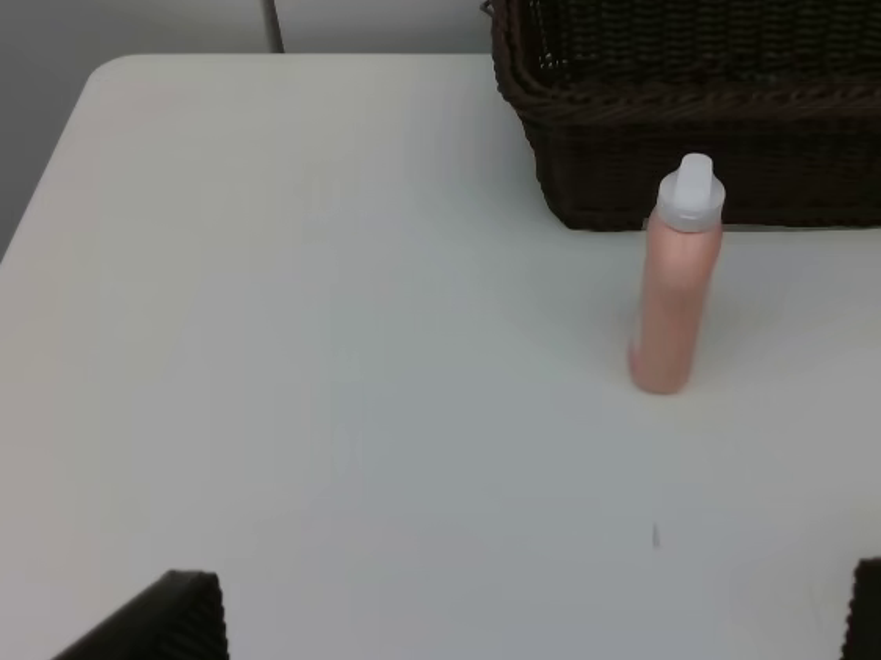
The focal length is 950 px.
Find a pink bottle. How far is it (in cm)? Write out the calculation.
Position in the image: (677, 281)
Opposite edges: (645, 269), (710, 278)
Size in pixels = √((710 - 645)² + (278 - 269)²) = 66 px
Actual size ≈ 2.8 cm
Depth = focal length × actual size / size in pixels = 950 × 2.8 / 66 = 40.3 cm
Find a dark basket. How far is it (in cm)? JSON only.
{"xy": [737, 108], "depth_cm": 45.9}
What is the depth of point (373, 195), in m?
0.565
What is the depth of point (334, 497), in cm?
42.7
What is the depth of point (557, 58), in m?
0.613
